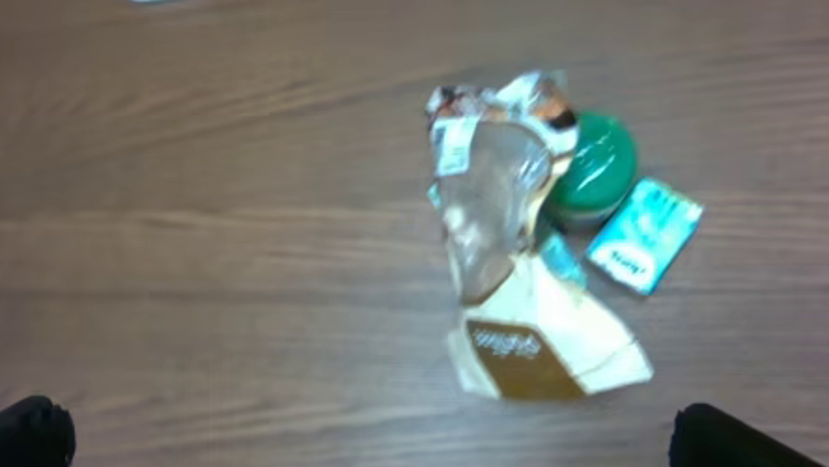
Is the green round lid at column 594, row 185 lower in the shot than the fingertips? no
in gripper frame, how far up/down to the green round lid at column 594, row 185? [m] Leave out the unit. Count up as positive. -0.077
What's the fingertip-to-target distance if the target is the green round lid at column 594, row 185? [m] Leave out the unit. 0.330
